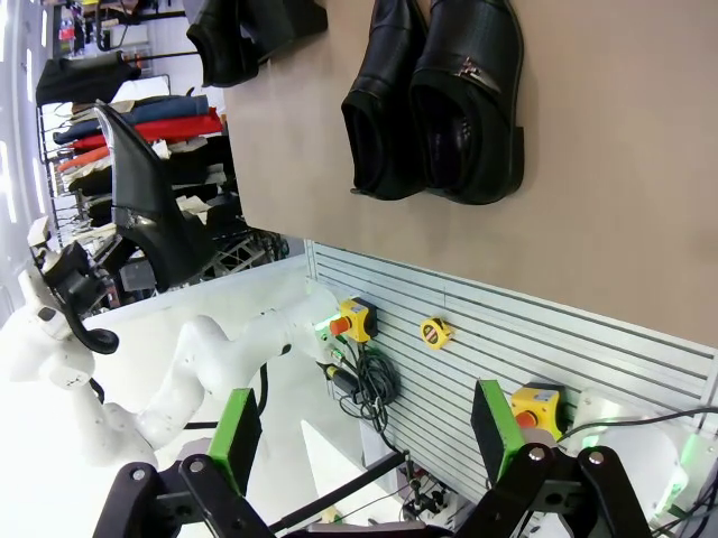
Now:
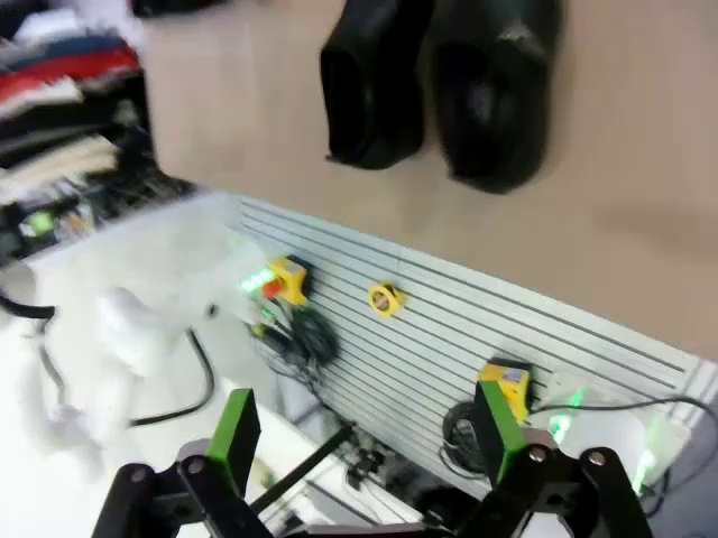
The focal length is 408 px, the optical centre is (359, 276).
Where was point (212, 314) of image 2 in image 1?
[287, 351]
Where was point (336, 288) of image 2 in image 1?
[396, 327]
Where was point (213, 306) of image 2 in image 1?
[289, 345]
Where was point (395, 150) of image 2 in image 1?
[406, 182]
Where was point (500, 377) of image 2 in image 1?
[531, 396]
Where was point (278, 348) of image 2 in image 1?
[348, 388]
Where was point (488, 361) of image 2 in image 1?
[524, 385]
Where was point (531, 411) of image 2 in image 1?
[565, 434]
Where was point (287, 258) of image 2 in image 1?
[353, 300]
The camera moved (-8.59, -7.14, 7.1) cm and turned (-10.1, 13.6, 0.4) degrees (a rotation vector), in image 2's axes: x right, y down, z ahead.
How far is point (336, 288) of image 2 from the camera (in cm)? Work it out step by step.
Same point in image 1: (396, 327)
Lens distortion: small
Without the rotation = (396, 327) rotated by (10.1, -13.6, -0.4) degrees = (299, 255)
Shift in x = 299 - 336 = -37 px
Pixels from centre = 299 - 359 = -60 px
Depth = (focal length * move right - pixels from centre * move ahead) / shift = (408 * (-8.59) - (-60) * 7.1) / (-37) = (-3504.72 - (-426)) / (-37) = -3078.72 / (-37) = 83.2 cm
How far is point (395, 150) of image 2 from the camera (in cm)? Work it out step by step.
Same point in image 1: (406, 182)
Lens distortion: small
Without the rotation = (406, 182) rotated by (10.1, -13.6, -0.4) degrees = (307, 102)
Shift in x = 307 - 395 = -88 px
Pixels from centre = 307 - 359 = -52 px
Depth = (focal length * move right - pixels from centre * move ahead) / shift = (408 * (-8.59) - (-52) * 7.1) / (-88) = (-3504.72 - (-369.2)) / (-88) = -3135.52 / (-88) = 35.6 cm
